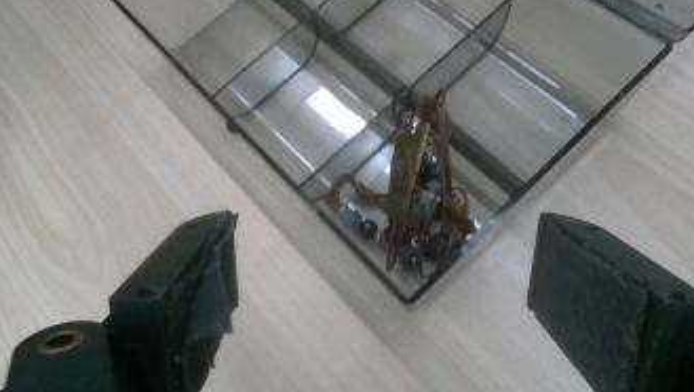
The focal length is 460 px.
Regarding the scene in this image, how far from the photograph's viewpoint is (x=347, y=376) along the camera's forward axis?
17.1cm

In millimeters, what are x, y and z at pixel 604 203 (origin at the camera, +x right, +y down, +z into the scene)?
(101, 3, 180)

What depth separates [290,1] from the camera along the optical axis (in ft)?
0.79

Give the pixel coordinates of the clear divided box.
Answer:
(211, 20)

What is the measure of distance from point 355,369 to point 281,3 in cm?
18.3

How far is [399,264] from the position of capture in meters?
0.18

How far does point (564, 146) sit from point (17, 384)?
0.18 metres

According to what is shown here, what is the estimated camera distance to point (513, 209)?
0.605 ft

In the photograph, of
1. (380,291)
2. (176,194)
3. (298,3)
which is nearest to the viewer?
(380,291)

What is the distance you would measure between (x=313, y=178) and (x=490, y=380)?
0.11 metres

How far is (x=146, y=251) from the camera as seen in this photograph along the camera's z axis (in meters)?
0.20

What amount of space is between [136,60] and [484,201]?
192 mm

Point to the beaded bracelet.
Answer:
[408, 203]

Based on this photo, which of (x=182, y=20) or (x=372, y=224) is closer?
(x=372, y=224)

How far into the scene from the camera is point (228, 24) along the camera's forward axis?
24.1cm

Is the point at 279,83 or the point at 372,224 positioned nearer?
the point at 372,224

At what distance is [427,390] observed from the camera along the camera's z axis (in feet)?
0.54

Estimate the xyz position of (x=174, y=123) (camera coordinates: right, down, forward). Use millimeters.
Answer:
(-85, -36, 225)

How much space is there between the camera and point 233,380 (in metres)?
0.18
